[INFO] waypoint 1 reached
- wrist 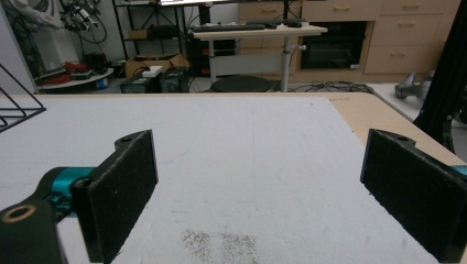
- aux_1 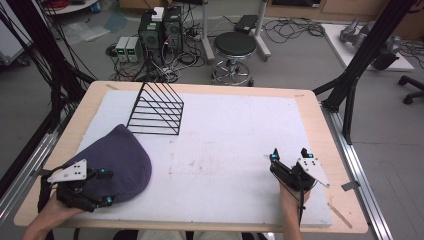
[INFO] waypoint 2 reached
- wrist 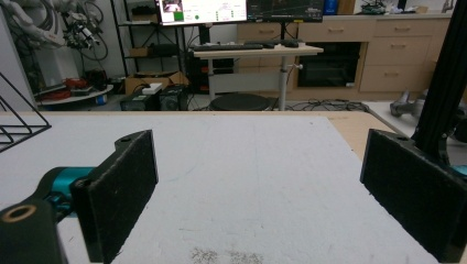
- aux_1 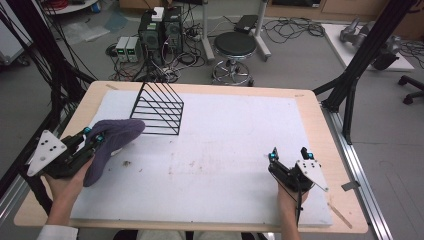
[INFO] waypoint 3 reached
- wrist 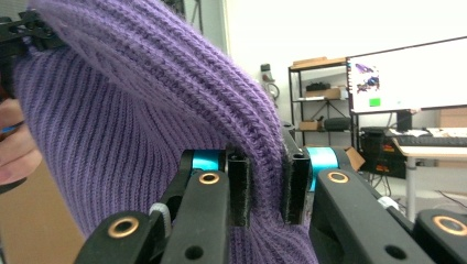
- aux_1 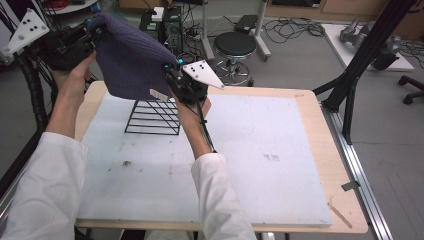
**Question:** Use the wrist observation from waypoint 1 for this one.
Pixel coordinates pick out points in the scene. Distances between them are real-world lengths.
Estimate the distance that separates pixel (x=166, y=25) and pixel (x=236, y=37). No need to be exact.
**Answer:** The actual distance between pixel (x=166, y=25) and pixel (x=236, y=37) is close to 6 ft.

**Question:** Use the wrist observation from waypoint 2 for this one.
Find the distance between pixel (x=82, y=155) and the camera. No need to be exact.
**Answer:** Measured from the camera, pixel (x=82, y=155) is 1 ft away.

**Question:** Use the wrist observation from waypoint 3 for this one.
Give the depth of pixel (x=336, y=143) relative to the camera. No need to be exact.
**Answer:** The photo places pixel (x=336, y=143) at a depth of 10 ft.

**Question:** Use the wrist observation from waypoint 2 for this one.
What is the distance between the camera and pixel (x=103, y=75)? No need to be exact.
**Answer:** Pixel (x=103, y=75) sits 10 ft from the camera.

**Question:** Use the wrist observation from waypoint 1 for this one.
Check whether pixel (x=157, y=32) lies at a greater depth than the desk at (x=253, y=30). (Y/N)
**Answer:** Y

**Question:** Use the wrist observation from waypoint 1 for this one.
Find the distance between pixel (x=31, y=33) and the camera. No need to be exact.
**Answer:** Pixel (x=31, y=33) lies at roughly 8 ft from the camera.

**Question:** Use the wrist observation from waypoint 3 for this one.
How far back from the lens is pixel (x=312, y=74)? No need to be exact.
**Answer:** Pixel (x=312, y=74) lies at roughly 10 ft from the camera.

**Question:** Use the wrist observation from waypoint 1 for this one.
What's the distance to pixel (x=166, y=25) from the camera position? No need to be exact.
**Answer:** The range from the camera to pixel (x=166, y=25) is 9 ft.

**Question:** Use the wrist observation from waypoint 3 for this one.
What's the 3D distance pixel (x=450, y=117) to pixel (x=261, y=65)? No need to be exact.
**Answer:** A straight line from pixel (x=450, y=117) to pixel (x=261, y=65) would be 7 ft long.

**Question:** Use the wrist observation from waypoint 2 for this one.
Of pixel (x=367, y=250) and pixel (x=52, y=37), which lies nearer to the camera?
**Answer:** Of pixel (x=367, y=250) and pixel (x=52, y=37), the camera is closer to pixel (x=367, y=250).

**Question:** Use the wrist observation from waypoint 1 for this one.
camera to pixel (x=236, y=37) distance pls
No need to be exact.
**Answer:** Looking through the camera, pixel (x=236, y=37) is about 5 ft away.

